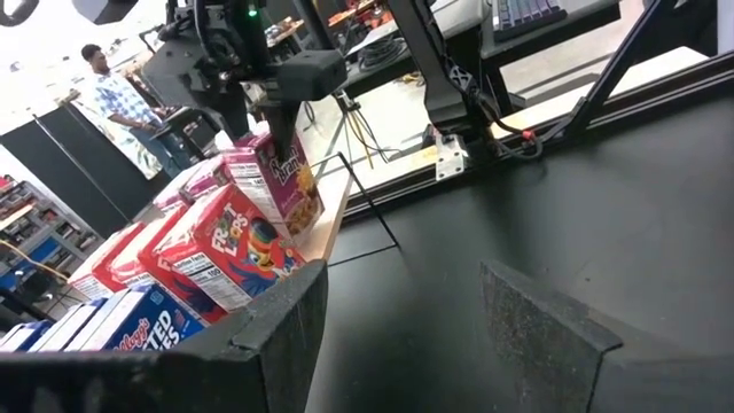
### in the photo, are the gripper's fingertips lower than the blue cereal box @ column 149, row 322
No.

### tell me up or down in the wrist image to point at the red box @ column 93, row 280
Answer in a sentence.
It has to go down to point at the red box @ column 93, row 280.

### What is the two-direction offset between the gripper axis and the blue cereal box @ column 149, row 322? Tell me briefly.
I'd say 14.2 centimetres to the left and 8.3 centimetres down.

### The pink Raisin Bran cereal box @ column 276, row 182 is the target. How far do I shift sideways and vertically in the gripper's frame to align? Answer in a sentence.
Move the gripper 10.5 centimetres to the left and 4.7 centimetres down.

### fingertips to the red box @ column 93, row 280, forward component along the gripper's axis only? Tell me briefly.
18.8 centimetres in the pointing direction.

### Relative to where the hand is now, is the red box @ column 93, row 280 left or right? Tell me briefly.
Should be left.

